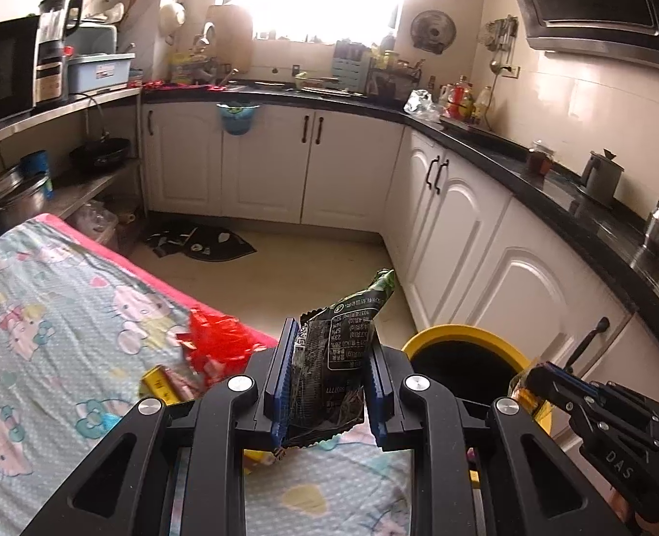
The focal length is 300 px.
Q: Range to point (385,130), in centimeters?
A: The camera is 125.7 cm from point (385,130).
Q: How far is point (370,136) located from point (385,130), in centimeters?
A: Roughly 7.9 cm.
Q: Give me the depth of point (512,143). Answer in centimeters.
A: 81.8 cm, roughly.
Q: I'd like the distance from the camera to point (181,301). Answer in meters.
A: It's roughly 0.346 m from the lens.
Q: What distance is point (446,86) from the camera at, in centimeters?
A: Looks like 137.1 cm.
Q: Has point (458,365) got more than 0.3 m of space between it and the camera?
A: Yes.
